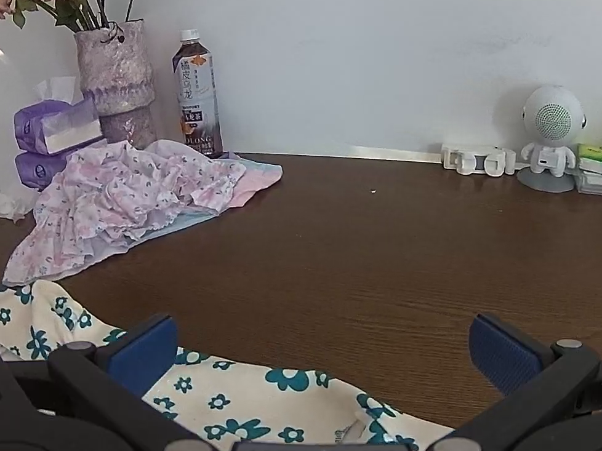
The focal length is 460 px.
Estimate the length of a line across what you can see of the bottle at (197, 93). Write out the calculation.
Real size ≈ 6.0 cm
Edges: (177, 96), (215, 92)
Apparent size = √((215 − 177)² + (96 − 92)²) = 38 px
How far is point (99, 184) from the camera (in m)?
0.536
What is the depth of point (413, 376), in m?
0.301
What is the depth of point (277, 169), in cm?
62.8
